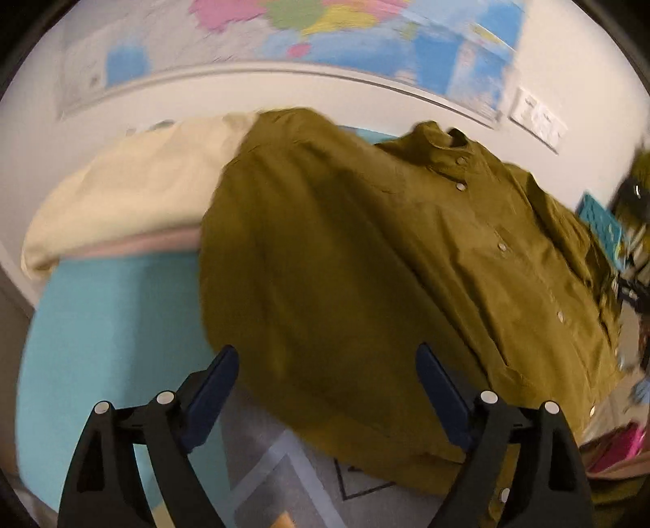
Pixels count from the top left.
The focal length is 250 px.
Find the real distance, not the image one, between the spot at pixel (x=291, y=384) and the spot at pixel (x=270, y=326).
3.8 centimeters
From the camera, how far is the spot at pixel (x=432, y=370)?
8.7 centimeters
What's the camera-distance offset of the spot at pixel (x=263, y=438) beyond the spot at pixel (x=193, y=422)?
6.2 centimeters
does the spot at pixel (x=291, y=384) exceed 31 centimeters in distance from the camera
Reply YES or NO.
NO
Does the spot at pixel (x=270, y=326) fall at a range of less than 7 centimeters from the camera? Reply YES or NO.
NO
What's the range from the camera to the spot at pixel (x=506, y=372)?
14.1 centimeters
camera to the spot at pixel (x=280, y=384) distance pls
13.5 centimeters
